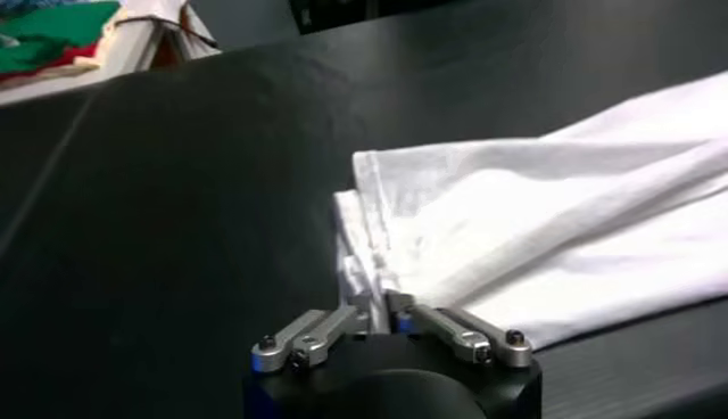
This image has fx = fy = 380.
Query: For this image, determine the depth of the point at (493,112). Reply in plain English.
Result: The camera's distance to the point at (493,112) comes out to 38.6 cm.
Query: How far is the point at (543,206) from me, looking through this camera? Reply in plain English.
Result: The distance between the lens and the point at (543,206) is 28.5 cm.
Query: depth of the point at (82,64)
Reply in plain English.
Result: Seen from the camera, the point at (82,64) lies at a depth of 58.0 cm.
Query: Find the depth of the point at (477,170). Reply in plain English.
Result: Measured from the camera, the point at (477,170) is 30.4 cm away.
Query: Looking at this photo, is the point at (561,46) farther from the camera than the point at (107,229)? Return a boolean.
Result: true
